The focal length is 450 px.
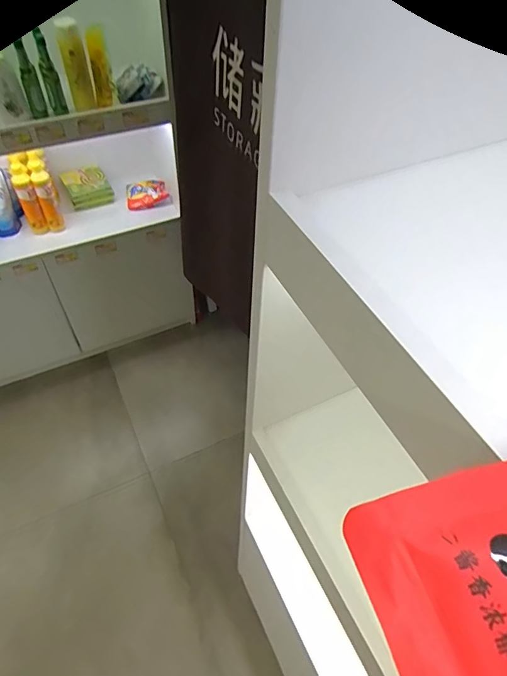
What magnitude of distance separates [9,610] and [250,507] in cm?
100.8

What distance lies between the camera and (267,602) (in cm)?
131.3

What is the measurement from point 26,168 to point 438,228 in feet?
3.807

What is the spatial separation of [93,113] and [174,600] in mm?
1381

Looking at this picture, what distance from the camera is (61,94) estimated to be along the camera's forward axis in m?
1.062

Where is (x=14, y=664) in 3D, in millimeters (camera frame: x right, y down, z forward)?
(-700, 956, 1325)

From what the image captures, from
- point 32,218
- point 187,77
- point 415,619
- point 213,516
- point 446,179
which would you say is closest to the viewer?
point 415,619

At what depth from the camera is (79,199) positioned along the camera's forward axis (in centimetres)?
140.4

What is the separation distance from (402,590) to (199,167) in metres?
1.238

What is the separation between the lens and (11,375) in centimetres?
176.5

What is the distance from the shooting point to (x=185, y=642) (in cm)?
132.3

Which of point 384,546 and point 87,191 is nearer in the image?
point 384,546

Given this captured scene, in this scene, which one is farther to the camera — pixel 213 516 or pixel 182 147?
pixel 213 516

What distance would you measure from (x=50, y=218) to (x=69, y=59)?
44.9cm

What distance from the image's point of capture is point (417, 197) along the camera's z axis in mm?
401

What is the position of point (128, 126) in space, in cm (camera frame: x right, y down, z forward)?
(-33.5, -56.7, 121.7)

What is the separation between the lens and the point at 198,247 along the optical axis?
1568 mm

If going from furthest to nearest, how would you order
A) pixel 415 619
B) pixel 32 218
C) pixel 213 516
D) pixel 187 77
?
1. pixel 213 516
2. pixel 32 218
3. pixel 187 77
4. pixel 415 619

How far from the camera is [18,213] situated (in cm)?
133.0

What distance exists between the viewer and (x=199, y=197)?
53.23 inches

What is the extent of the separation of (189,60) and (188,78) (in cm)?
3.5

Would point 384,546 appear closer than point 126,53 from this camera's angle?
Yes

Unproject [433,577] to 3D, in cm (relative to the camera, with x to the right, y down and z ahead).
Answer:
(7.0, 9.3, 17.6)
